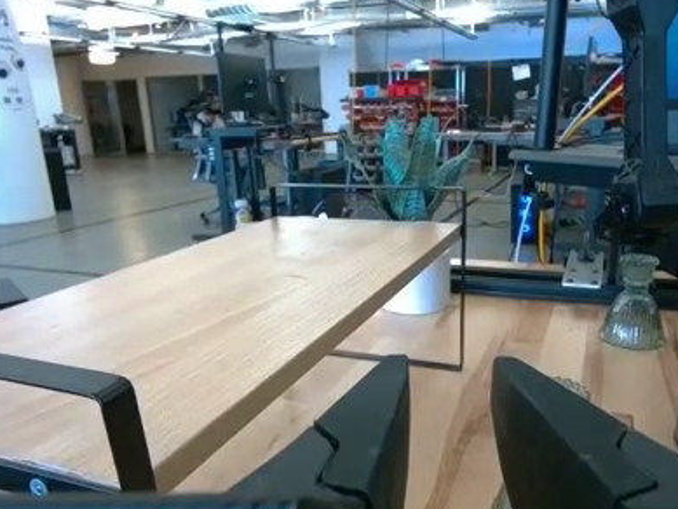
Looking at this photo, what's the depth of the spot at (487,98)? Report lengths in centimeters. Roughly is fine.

389

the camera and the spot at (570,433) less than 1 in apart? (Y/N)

N.

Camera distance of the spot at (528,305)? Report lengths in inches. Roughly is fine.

26

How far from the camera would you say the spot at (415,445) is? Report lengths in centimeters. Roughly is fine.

42

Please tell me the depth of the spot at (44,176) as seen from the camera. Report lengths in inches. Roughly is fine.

163

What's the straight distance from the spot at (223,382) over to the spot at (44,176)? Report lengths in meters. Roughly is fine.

4.42

